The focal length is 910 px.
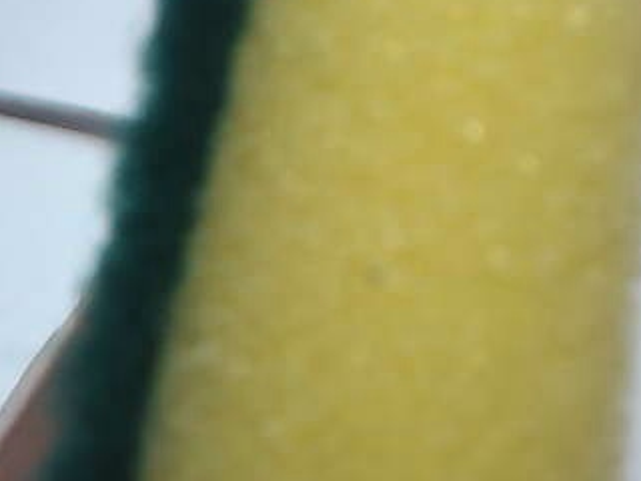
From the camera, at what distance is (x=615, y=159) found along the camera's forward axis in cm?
38.7

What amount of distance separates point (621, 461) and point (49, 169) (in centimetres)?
22.2

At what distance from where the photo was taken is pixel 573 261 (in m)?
0.345

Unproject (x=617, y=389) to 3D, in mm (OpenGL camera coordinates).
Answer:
(105, -53, -317)

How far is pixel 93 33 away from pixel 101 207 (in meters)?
0.092

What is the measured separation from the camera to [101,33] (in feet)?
1.238

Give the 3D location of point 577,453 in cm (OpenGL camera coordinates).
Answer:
(8.5, -7.0, -29.7)

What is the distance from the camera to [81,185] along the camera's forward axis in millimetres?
327

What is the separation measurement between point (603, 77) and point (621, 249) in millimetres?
102

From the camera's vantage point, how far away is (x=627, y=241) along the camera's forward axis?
0.360m

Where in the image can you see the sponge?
(393, 327)

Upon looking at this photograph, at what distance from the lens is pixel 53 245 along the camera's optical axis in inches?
12.18

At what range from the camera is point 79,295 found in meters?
0.300

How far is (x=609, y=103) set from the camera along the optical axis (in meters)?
0.409
